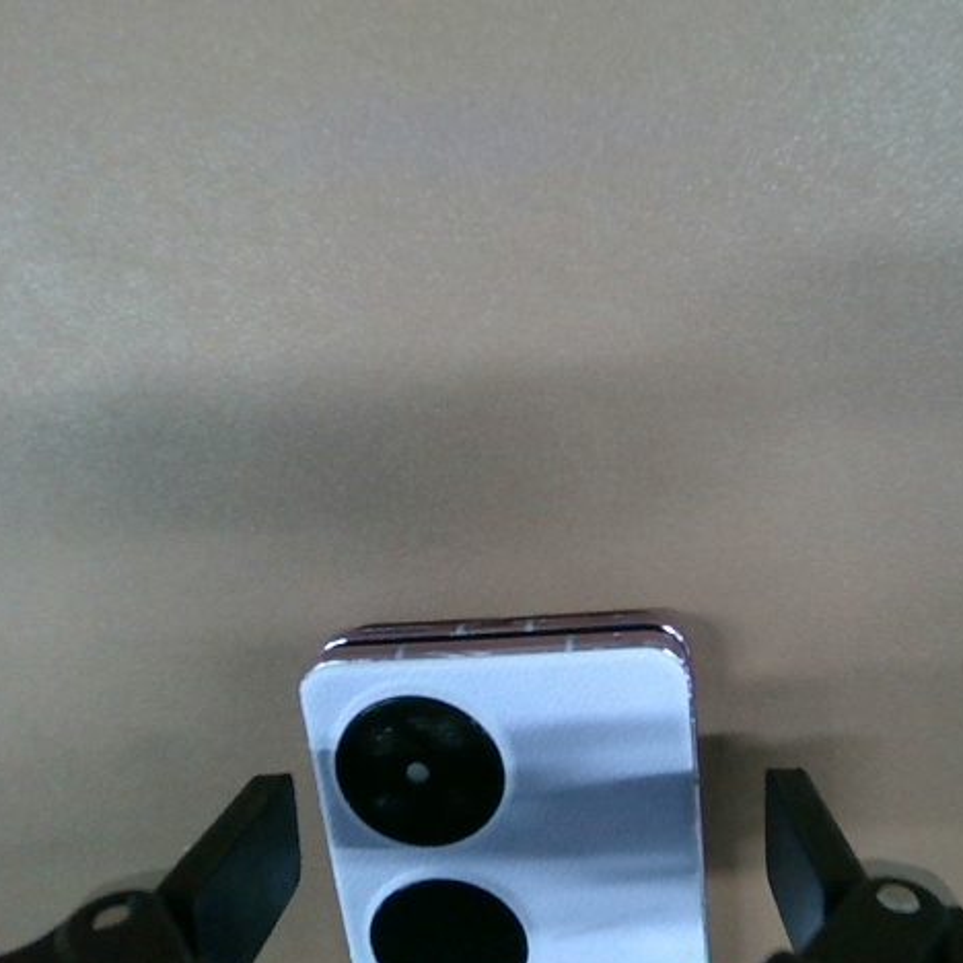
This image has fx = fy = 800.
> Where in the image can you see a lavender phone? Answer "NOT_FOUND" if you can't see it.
column 540, row 793
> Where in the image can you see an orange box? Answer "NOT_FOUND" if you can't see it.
NOT_FOUND
